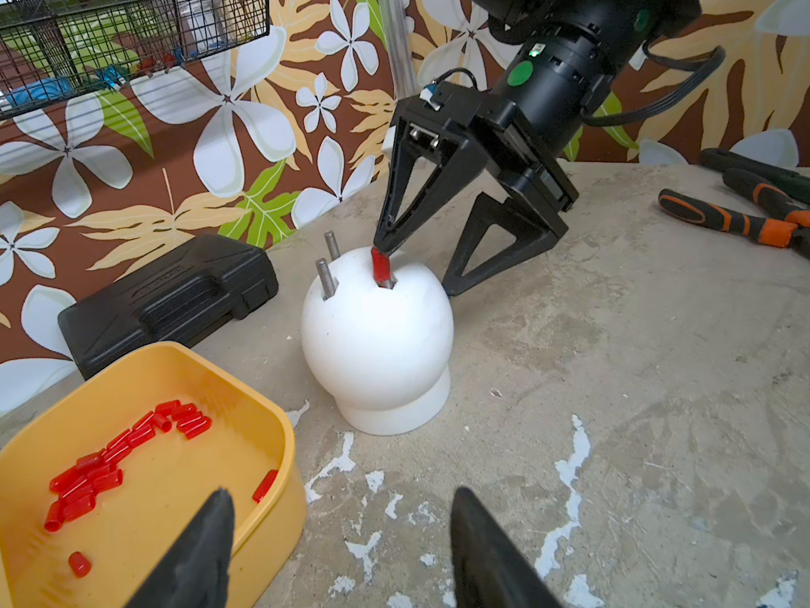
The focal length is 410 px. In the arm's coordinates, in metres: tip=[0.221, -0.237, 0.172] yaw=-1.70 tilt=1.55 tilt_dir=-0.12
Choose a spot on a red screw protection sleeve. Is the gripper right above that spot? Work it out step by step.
Red screw protection sleeve: pixel (379, 264)
Spot straight below the gripper: below the image
Error right in the image ≈ 0.014 m
Error up in the image ≈ 0.177 m
Image right, in the arm's axes = (cos(yaw), sin(yaw)) = (cos(-1.70), sin(-1.70)) = (-0.129, -0.992)
Image up, in the arm's axes = (-sin(yaw), cos(yaw)) = (0.992, -0.129)
Move = error right × image right + error up × image up = 0.014 × (-0.129, -0.992) + 0.177 × (0.992, -0.129) = (0.174, -0.037) m
Target = tip + move = (0.221, -0.237) + (0.174, -0.037) = (0.395, -0.274) m
Length of the move = √(0.174² + (-0.037)²) = 0.178 m
Lined up (within 0.02 m)? 0.178 ≥ 0.02, so no
